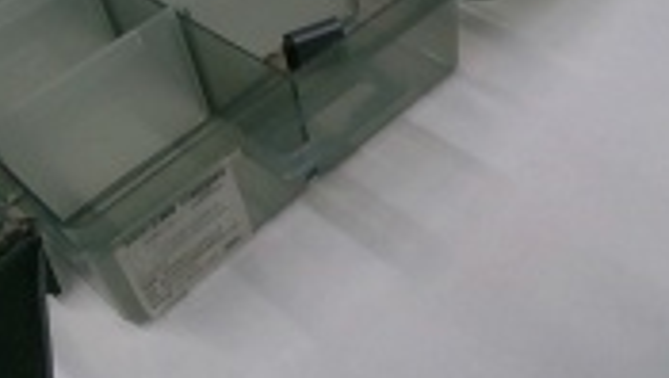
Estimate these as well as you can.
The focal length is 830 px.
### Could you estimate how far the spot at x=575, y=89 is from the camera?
about 24.9 cm

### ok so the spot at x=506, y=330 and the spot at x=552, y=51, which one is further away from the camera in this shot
the spot at x=552, y=51

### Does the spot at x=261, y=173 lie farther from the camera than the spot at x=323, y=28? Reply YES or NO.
NO

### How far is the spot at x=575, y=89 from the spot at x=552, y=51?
about 1.9 cm

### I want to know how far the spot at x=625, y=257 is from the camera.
about 20.5 cm

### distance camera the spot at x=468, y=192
about 22.8 cm

